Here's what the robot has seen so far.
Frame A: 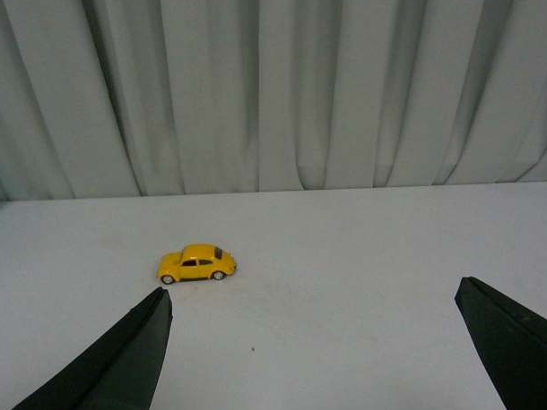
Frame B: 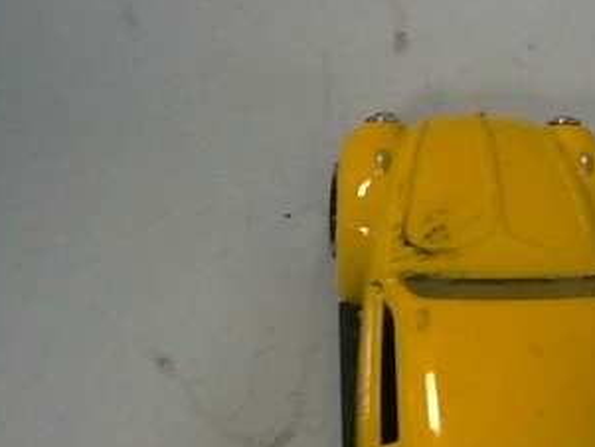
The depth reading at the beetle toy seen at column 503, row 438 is 89 millimeters.
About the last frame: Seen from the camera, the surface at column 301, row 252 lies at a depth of 146 millimeters.
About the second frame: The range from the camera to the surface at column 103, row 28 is 163 millimeters.
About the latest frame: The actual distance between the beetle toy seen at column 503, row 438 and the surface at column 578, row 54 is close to 100 millimeters.
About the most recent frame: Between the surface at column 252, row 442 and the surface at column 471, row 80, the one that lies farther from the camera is the surface at column 471, row 80.
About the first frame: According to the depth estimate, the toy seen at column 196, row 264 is 455 millimeters from the camera.
